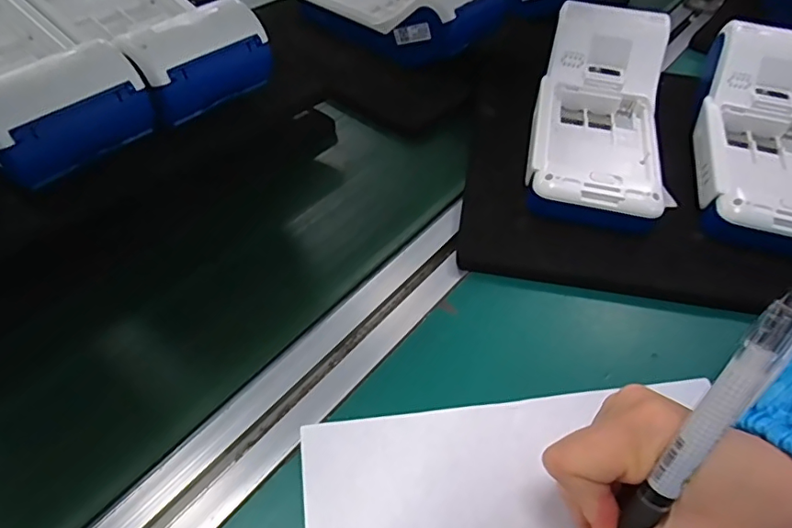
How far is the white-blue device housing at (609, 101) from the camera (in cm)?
34.6
